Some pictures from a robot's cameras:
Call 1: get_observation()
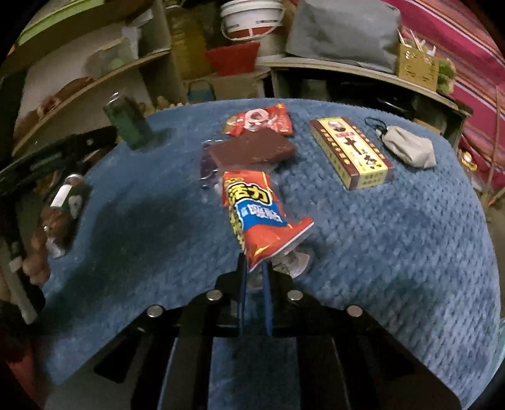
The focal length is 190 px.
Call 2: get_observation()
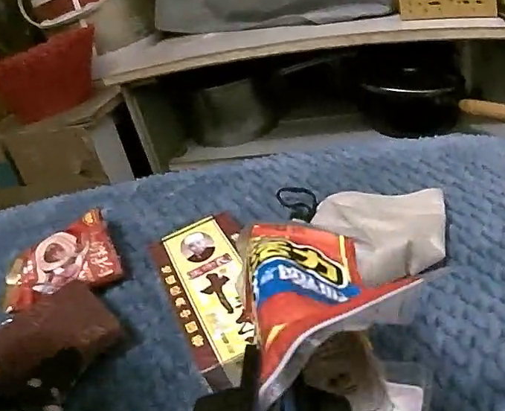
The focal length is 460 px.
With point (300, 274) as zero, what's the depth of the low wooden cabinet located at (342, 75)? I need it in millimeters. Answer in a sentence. Along the viewing axis, the low wooden cabinet located at (342, 75) lies beyond point (300, 274) by 666 mm.
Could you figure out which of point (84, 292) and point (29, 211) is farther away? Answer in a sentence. In this photo, of point (84, 292) and point (29, 211), the more distant one is point (29, 211).
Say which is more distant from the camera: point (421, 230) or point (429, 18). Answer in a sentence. Of point (421, 230) and point (429, 18), the one sitting further away is point (429, 18).
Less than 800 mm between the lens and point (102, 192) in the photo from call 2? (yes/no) yes
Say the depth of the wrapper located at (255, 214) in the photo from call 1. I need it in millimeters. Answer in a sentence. The camera's distance to the wrapper located at (255, 214) in the photo from call 1 comes out to 122 mm.
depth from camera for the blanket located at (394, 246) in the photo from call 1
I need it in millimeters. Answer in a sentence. Along the camera's viewing axis, the blanket located at (394, 246) in the photo from call 1 is 128 mm out.
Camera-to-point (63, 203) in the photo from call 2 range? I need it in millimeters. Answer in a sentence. From the lens, point (63, 203) in the photo from call 2 is about 409 mm away.
